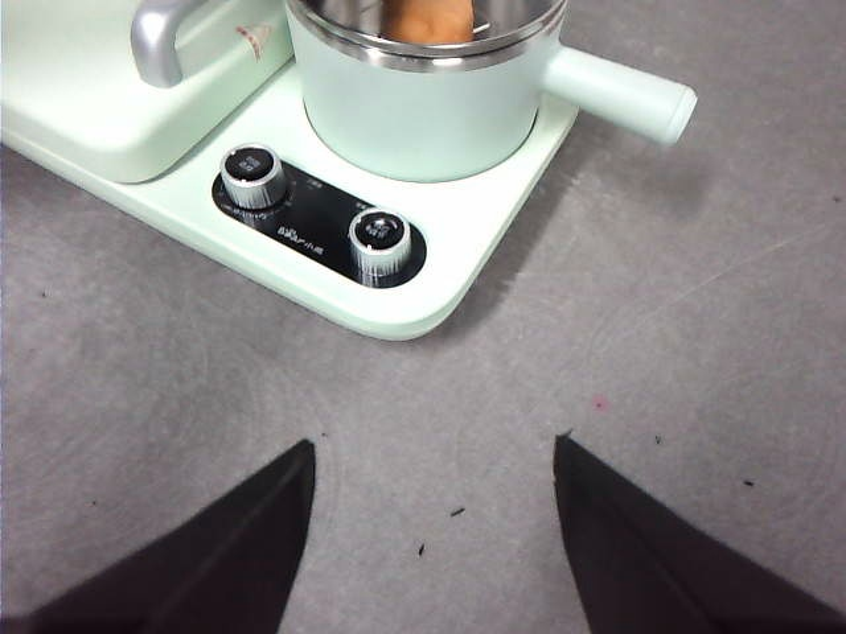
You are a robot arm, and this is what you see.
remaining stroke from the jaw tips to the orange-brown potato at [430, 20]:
24.9 cm.
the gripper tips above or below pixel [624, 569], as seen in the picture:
Above.
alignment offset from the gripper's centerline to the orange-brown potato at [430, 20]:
0.2 cm to the left, then 10.3 cm up.
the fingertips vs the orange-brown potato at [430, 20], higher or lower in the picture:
Lower.
